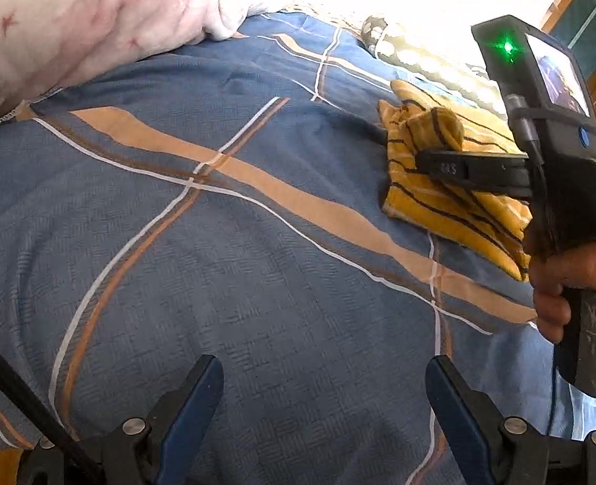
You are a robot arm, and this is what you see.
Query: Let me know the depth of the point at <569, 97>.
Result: About 11.4 cm
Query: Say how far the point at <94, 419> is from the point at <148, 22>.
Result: About 33.3 cm
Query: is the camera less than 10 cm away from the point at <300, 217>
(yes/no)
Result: No
